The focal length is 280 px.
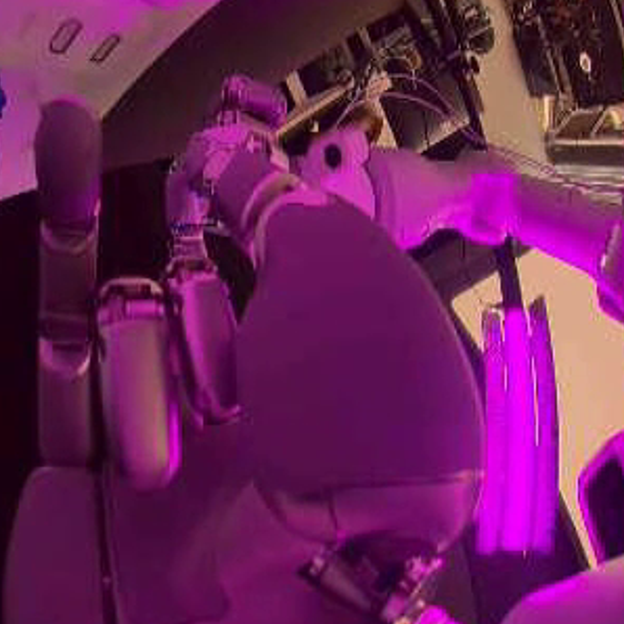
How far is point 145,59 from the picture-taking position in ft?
0.552

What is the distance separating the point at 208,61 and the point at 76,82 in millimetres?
175

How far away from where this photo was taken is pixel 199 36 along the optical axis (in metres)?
0.196

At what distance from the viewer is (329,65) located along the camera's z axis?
4.228ft

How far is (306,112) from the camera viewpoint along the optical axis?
4.470ft

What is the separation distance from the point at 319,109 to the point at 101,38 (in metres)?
1.451

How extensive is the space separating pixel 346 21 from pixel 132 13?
0.430m

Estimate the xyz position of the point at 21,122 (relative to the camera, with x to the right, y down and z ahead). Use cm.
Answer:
(-20.4, -10.5, 10.9)

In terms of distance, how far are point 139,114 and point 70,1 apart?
0.216 metres

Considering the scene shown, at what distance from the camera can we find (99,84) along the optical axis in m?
0.149

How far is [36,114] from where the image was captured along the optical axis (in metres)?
0.119

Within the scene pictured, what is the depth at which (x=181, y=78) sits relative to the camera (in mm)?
250

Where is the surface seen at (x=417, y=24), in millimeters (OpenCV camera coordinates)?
(258, -470, 464)

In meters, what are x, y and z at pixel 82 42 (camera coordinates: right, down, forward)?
(-0.131, -0.127, 0.096)

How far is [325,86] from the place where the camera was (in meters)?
1.379

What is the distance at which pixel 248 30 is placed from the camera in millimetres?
245
